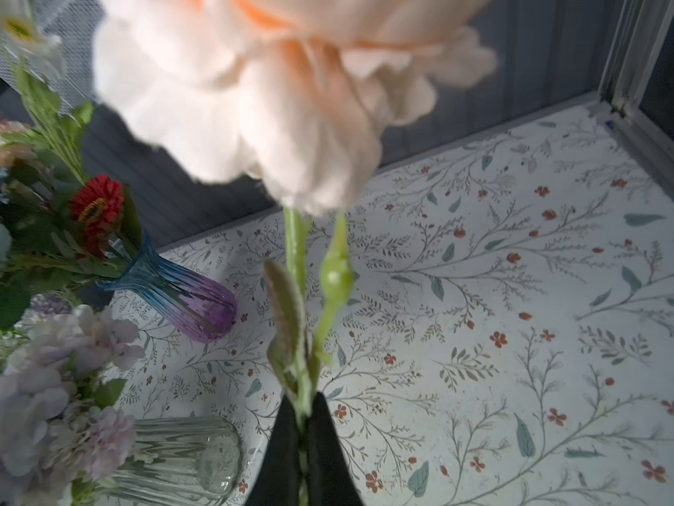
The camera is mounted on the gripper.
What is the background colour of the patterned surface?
The background of the patterned surface is white.

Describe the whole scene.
A large pale peach flower is held up close to the camera above a surface printed with leaves, vines and small flowers. On the left are a blue-to-purple vase and a clear glass vase, both with flowers in them. A dark grey ridged panel stands behind the surface.

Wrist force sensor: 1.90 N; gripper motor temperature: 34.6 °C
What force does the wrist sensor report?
1.90 N

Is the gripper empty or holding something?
The gripper is holding something by its green stem.

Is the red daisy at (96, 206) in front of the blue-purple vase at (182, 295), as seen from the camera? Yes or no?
Yes

